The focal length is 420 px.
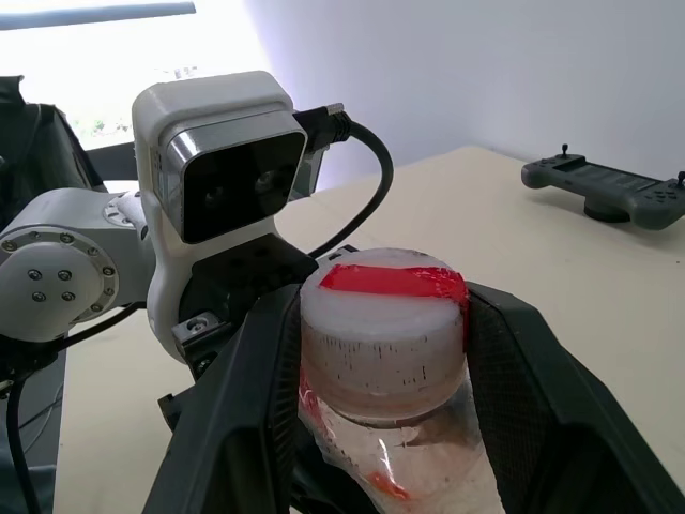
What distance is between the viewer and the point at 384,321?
83mm

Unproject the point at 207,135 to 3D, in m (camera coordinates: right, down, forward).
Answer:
(-0.035, -0.034, 0.115)

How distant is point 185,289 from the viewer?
0.16m

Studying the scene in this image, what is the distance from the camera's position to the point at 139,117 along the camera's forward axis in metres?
0.12

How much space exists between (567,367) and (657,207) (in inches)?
20.90

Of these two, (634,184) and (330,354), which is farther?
(634,184)

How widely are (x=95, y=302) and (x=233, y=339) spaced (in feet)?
0.58

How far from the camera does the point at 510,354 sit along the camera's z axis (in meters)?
0.07

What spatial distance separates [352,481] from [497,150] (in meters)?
0.83

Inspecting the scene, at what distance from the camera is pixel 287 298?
8.7cm

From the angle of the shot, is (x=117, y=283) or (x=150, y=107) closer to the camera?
(x=150, y=107)

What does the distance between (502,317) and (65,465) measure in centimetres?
36.5

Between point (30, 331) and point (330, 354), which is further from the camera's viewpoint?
point (30, 331)

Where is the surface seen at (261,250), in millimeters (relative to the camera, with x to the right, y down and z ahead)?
(-29, -3, 168)

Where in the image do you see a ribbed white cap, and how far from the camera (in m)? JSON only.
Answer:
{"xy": [381, 327], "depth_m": 0.082}

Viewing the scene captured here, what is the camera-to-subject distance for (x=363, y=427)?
0.303ft

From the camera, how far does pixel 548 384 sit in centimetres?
6.1

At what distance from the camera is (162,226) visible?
0.468 feet
